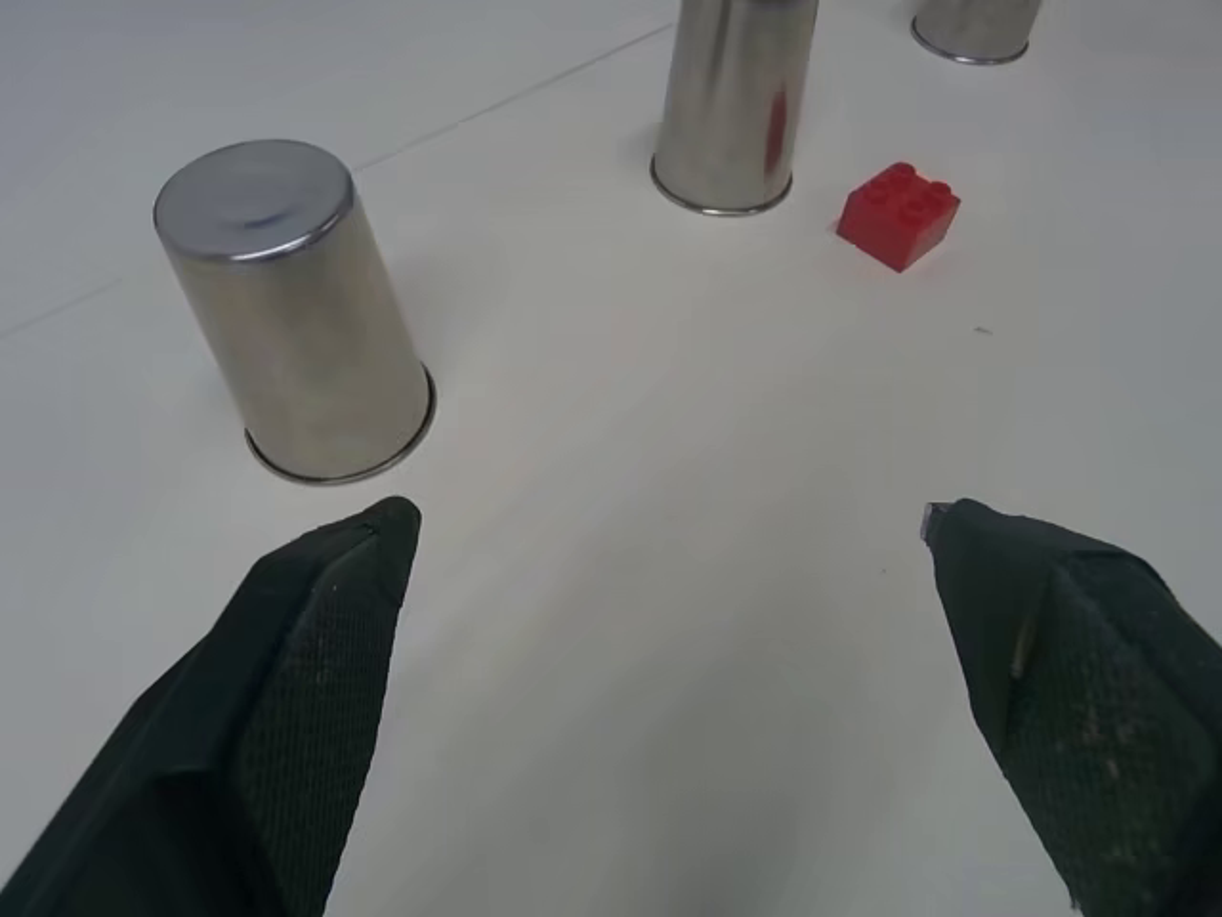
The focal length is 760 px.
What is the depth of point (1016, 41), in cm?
37.3
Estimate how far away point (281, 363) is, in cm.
20.2
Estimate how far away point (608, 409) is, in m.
0.251
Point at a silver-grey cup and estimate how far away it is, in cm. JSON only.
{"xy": [260, 224], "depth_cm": 18.1}
